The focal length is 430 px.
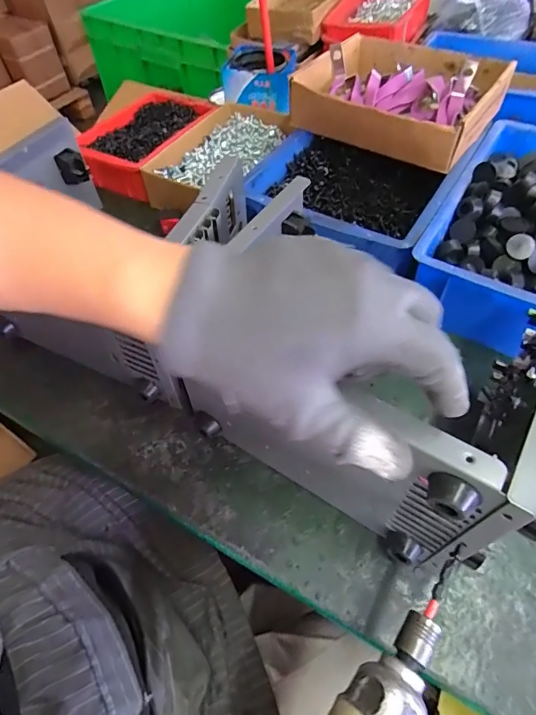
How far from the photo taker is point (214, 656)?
42.2 cm

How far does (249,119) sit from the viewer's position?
0.64 m

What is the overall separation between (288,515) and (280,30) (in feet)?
2.49

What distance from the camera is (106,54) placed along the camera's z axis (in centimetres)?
99.0

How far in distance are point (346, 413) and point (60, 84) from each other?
2.77 metres

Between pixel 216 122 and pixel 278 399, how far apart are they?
22.96 inches

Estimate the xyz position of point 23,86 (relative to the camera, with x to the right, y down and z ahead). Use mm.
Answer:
(-516, -573, 905)

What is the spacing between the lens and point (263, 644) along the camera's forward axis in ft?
1.45

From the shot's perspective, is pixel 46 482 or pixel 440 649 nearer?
pixel 440 649

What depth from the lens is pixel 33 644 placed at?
0.30 m

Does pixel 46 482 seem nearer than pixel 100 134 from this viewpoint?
Yes

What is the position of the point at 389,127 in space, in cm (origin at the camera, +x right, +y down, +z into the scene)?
(13.3, -25.0, 46.6)

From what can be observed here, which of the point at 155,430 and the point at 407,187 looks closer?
the point at 155,430

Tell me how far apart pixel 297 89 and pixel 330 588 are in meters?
0.52

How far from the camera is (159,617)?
0.39 m

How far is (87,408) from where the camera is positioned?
1.340 feet

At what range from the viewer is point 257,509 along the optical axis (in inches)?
13.52

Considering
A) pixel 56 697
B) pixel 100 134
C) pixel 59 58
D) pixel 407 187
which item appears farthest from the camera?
pixel 59 58

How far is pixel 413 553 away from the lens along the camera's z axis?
299 mm

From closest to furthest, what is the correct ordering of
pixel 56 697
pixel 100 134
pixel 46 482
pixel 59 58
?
pixel 56 697 → pixel 46 482 → pixel 100 134 → pixel 59 58

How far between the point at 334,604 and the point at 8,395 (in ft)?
1.17

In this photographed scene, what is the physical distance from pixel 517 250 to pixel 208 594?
49.0cm

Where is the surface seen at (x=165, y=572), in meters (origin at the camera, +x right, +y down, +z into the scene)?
(-0.113, 0.238, 0.474)
